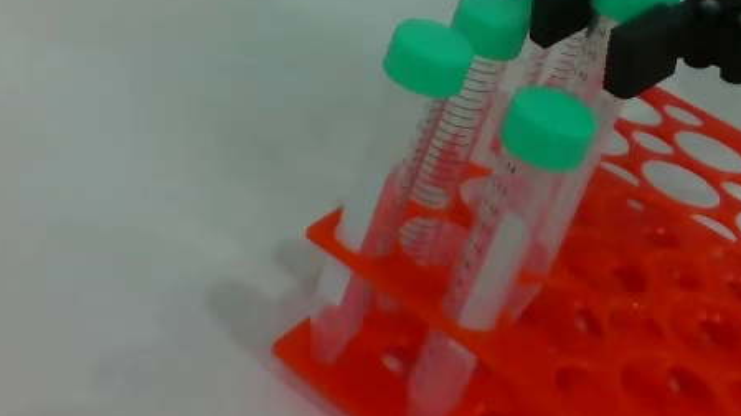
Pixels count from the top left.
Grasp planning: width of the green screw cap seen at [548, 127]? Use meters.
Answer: 0.021 meters.
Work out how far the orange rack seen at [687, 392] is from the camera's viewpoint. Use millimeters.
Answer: 290 millimeters.
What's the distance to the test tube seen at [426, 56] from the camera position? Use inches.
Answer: 9.8 inches.
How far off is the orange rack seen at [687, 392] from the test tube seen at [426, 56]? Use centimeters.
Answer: 12.7 centimeters.
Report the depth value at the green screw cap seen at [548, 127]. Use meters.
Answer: 0.234 meters.
